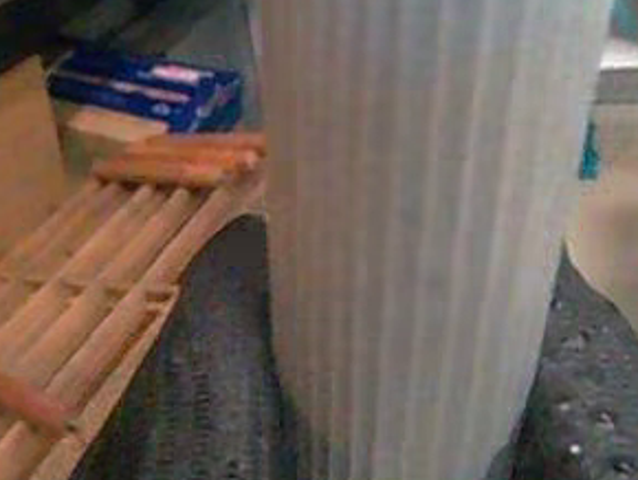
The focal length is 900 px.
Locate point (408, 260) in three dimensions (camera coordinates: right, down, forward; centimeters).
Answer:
(0.6, 0.1, 5.9)

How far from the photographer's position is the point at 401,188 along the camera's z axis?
0.057 m

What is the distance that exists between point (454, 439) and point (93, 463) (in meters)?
0.027

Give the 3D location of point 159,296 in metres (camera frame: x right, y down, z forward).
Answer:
(-0.143, 0.049, 0.779)

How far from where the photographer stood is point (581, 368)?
2.73 inches

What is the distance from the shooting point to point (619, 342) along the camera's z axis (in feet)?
0.235

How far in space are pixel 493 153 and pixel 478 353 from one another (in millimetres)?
15

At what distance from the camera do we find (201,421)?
0.066 meters

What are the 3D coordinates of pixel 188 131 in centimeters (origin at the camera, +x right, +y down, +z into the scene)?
(-17.1, -14.1, 112.5)

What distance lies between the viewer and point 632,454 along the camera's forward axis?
6.2 centimetres

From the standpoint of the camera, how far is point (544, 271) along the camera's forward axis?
64 mm

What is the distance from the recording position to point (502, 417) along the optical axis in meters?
0.068

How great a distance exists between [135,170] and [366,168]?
3.071 ft

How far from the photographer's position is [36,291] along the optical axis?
83.5 centimetres

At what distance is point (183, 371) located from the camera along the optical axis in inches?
2.74
